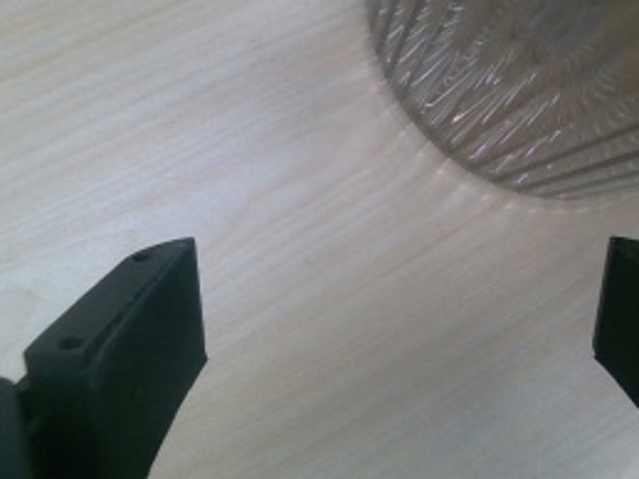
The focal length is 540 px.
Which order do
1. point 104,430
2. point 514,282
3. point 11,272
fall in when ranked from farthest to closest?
point 514,282, point 11,272, point 104,430

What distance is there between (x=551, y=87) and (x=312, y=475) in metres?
0.195

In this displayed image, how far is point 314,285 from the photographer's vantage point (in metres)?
0.215

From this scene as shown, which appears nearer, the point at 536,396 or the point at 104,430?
the point at 104,430

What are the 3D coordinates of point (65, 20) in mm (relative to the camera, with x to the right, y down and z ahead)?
(-100, -87, 215)

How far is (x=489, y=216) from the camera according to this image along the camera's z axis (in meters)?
0.226

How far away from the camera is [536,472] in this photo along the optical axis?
0.217 metres

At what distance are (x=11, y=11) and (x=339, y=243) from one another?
158mm

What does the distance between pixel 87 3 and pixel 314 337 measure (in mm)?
161

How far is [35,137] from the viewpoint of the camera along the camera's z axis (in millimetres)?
209

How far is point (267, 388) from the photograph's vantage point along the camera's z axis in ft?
0.686

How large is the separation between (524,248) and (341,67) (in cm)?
11.0

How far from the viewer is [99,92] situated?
8.39 inches

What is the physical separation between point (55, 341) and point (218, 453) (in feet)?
0.500

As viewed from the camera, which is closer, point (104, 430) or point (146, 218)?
point (104, 430)

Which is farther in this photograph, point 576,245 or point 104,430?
point 576,245

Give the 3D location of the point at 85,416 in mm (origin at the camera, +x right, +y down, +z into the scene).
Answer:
(-29, 22, 67)

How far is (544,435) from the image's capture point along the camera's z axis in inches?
8.60

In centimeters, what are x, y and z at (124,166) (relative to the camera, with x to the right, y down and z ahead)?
(-7.6, -2.8, 21.1)

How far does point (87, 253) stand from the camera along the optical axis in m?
0.207

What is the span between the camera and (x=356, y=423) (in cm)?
21.1

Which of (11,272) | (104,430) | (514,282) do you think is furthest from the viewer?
(514,282)

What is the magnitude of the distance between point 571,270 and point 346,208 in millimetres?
102
